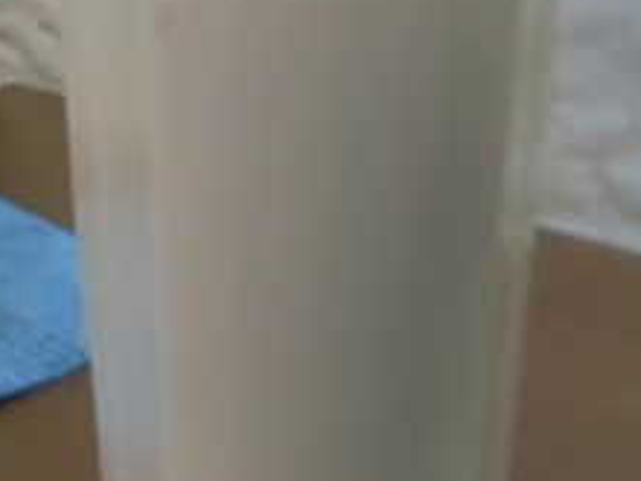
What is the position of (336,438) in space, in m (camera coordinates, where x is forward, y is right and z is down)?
(0.051, 0.001, 0.011)

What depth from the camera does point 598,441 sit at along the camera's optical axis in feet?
1.253

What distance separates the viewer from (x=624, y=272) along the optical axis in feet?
1.690

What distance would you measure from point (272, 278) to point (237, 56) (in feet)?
0.036

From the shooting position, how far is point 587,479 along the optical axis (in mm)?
362

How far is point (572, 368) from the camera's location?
1.414ft

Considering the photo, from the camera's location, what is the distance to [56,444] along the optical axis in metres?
0.394

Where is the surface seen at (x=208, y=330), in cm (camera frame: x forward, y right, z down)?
(4.8, -0.6, 0.5)

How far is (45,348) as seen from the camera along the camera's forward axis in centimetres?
45.9

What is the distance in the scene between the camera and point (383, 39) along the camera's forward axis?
1.80 inches

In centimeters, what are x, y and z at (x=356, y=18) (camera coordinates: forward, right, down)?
(4.5, 0.2, -1.0)

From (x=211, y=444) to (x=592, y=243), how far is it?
1.711 feet

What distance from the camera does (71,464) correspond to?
0.381 meters

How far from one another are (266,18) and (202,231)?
0.011 metres

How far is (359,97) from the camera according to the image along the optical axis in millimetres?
46
